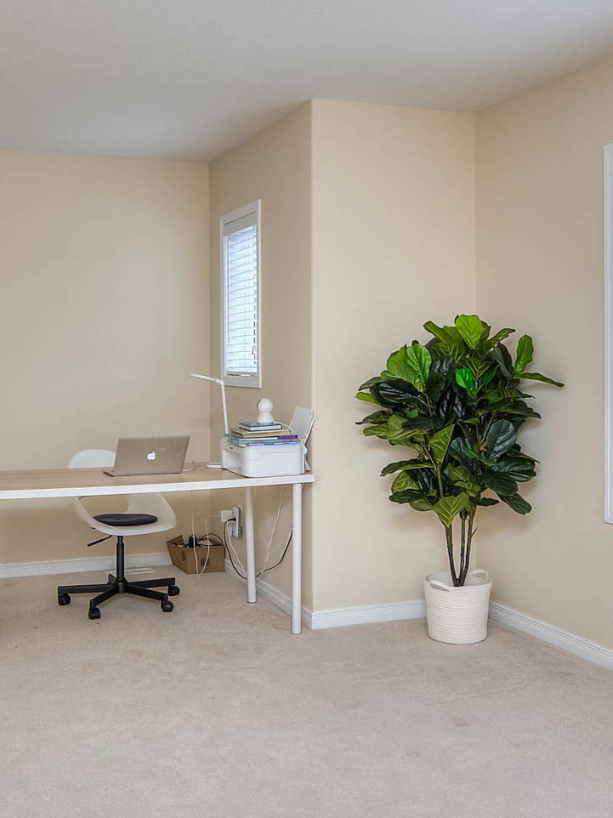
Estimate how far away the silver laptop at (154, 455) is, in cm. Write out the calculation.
Endpoints: (114, 457), (186, 454)
Actual span ≈ 32.9 cm
Span in the image = √((186 - 114)² + (457 - 454)²) = 72 px
Focal length ≈ 920 px
Distance from the camera = focal length × actual span / span in the image = 920 × 32.9 / 72 = 420.4 cm
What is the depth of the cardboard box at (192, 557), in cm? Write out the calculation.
Endpoints: (169, 556), (225, 554)
Actual span ≈ 34.4 cm
Span in the image = √((225 - 169)² + (556 - 554)²) = 56 px
Distance from the camera = focal length × actual span / span in the image = 920 × 34.4 / 56 = 565.1 cm
